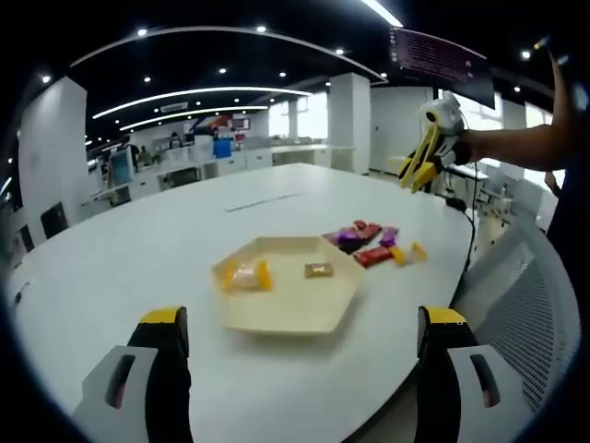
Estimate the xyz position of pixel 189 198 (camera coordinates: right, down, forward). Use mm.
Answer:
(-467, -109, 712)

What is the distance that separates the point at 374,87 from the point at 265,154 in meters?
3.974

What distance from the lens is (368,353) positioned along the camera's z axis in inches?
6.91

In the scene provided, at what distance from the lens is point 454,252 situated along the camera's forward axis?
33.6 centimetres

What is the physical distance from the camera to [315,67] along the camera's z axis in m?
3.534

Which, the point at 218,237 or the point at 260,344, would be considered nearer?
the point at 260,344

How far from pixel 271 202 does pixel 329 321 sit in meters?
0.473

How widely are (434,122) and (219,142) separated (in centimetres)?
256.1

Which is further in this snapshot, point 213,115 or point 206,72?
point 213,115

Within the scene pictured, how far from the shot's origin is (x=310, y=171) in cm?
112.1

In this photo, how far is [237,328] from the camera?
185 millimetres

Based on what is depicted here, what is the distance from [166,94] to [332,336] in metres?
5.645

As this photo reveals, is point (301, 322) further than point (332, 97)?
No

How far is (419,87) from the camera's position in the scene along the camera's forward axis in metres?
3.153

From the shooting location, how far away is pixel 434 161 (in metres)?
0.259

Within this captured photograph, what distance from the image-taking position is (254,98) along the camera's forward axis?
535.4 centimetres

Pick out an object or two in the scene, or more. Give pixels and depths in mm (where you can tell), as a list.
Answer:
- cream hexagonal tray [287,304]: 246 mm
- orange-wrapped candy [243,275]: 267 mm
- small gold candy [317,270]: 298 mm
- chair [530,313]

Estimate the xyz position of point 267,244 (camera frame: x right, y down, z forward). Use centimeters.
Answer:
(-6.2, 3.4, 35.1)
